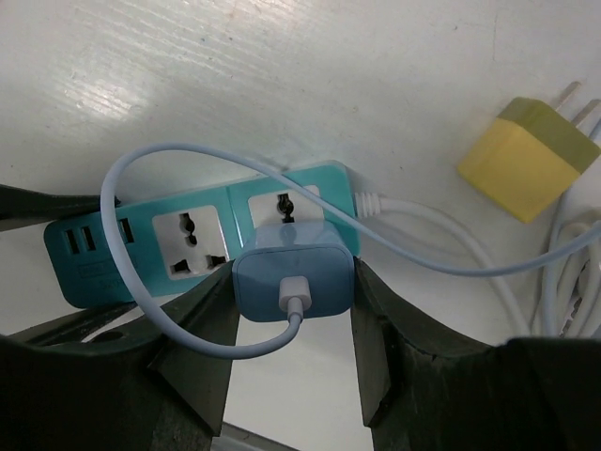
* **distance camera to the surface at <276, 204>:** 17.2 centimetres
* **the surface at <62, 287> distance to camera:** 19.2 centimetres
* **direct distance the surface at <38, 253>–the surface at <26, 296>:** 3.6 centimetres
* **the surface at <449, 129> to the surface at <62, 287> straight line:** 21.5 centimetres
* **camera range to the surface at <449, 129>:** 18.3 centimetres
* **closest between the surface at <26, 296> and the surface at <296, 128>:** The surface at <296, 128>
